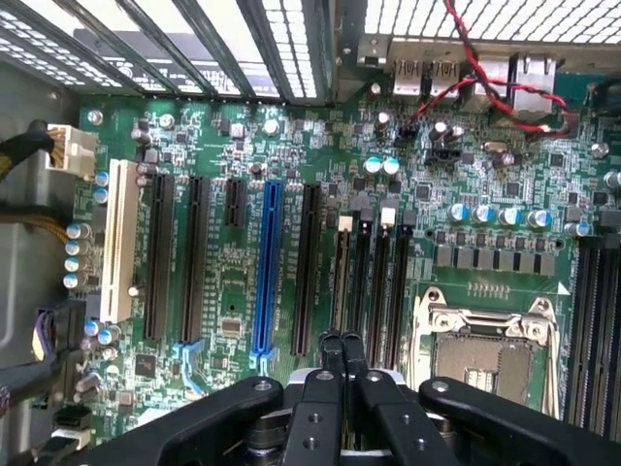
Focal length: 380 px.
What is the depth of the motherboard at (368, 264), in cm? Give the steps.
Actual size ~ 27.0 cm
Edges: (70, 270), (577, 260)
Apparent size = sqrt((577 - 70)**2 + (270 - 260)**2) = 507 px
Depth = focal length * actual size / apparent size = 380 * 27.0 / 507 = 20.2 cm
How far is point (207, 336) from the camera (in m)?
0.211
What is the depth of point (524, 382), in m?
0.197
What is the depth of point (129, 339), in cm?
21.4
